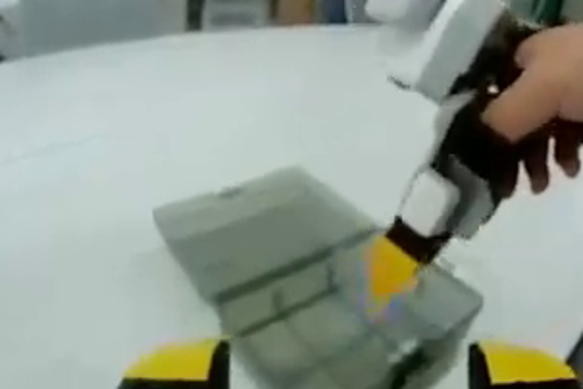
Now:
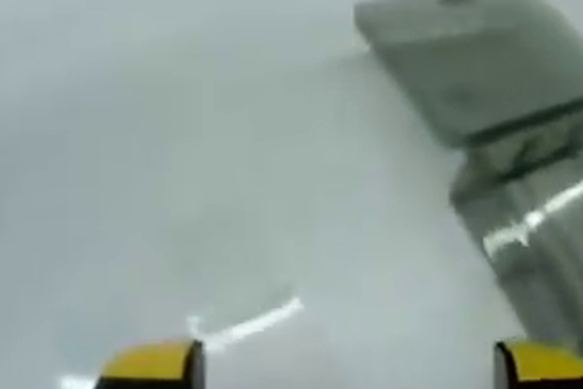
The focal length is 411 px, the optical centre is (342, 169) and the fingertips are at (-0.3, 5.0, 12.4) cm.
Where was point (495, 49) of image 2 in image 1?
[260, 226]
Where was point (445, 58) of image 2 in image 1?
[219, 239]
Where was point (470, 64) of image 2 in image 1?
[235, 242]
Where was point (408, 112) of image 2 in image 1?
[188, 288]
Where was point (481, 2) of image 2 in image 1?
[252, 191]
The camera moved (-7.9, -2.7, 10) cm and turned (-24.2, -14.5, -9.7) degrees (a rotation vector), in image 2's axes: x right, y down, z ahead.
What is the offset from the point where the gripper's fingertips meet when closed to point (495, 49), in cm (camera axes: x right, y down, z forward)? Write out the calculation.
Same point in image 1: (260, 226)
Lens distortion: too large to triangulate
Depth ≈ 25.7 cm
Right of the camera ≈ 10.4 cm
Down from the camera ≈ -8.2 cm
Offset = (right, down, depth) - fingertips = (10.4, -8.2, 25.7) - (-0.3, 5.0, 12.4) = (10.7, -13.2, 13.3) cm
Would the fingertips close on that exact spot? no
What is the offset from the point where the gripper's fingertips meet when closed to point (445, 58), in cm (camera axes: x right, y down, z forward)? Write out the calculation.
Same point in image 1: (219, 239)
Lens distortion: too large to triangulate
Depth ≈ 23.9 cm
Right of the camera ≈ 6.3 cm
Down from the camera ≈ -6.8 cm
Offset = (right, down, depth) - fingertips = (6.3, -6.8, 23.9) - (-0.3, 5.0, 12.4) = (6.6, -11.8, 11.5) cm
Would the fingertips close on that exact spot? no
